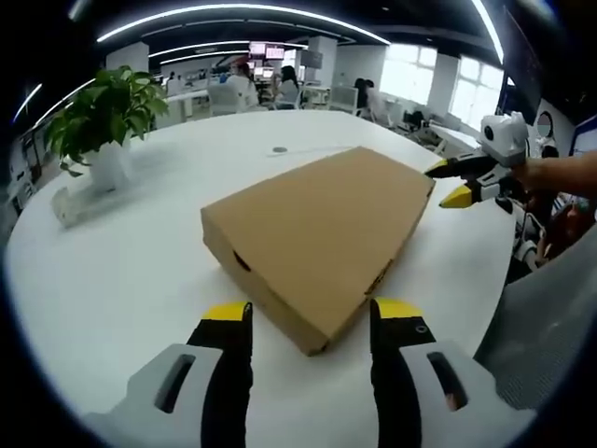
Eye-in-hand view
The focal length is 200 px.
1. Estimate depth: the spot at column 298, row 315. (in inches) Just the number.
4.3
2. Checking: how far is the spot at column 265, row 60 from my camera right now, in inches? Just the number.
99.2
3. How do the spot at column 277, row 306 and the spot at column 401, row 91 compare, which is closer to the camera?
spot at column 277, row 306
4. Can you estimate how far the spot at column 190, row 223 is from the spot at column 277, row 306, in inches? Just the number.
8.7
